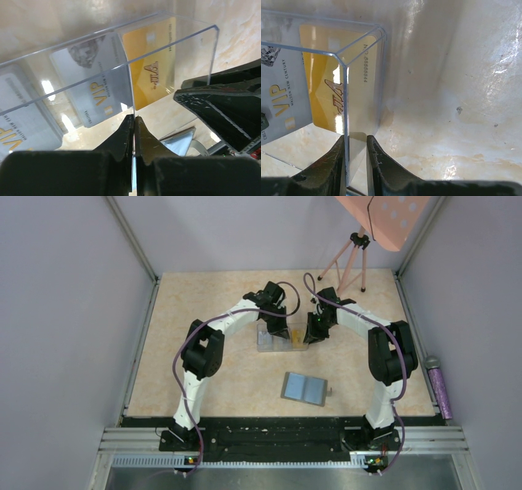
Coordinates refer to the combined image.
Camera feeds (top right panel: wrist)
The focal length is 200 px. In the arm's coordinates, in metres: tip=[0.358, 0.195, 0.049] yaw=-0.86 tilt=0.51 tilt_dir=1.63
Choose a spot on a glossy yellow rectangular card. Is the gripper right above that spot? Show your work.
Glossy yellow rectangular card: at (326, 78)
Where the gripper would land: (366, 127)
Error right in the image ≈ -0.029 m
Error up in the image ≈ 0.040 m
Image right, in the arm's axes = (cos(yaw), sin(yaw)) = (cos(-0.86), sin(-0.86)) = (0.652, -0.758)
Image up, in the arm's axes = (-sin(yaw), cos(yaw)) = (0.758, 0.652)
Move = error right · image right + error up · image up = -0.029 · (0.652, -0.758) + 0.040 · (0.758, 0.652) = (0.011, 0.048) m
Target = tip + move = (0.358, 0.195) + (0.011, 0.048) = (0.369, 0.243) m
Length of the move = √(0.011² + 0.048²) = 0.049 m
Lined up (within 0.02 m)? 0.049 ≥ 0.02, so no
